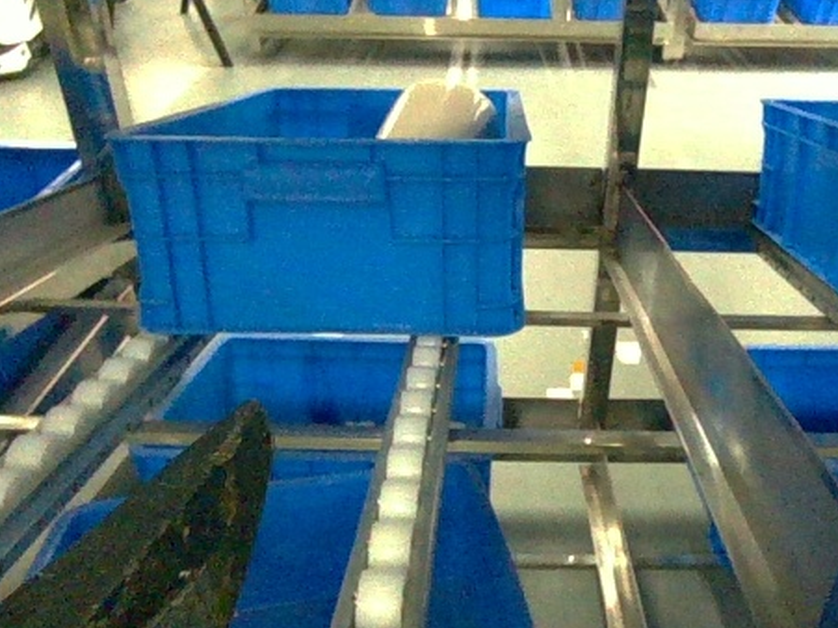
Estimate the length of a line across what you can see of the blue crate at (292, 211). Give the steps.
Actual size ≈ 29.9 cm
Opposite edges: (132, 210), (522, 213)
Size in the image = sqrt((522 - 132)^2 + (213 - 210)^2) = 390 px
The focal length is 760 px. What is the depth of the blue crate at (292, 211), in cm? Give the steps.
Depth = focal length * actual size / size in the image = 760 * 29.9 / 390 = 58.3 cm
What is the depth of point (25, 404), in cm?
85.1
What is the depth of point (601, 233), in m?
0.978
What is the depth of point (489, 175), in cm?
55.8
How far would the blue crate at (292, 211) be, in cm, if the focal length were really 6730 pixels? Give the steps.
Depth = focal length * actual size / size in the image = 6730 * 29.9 / 390 = 516.0 cm
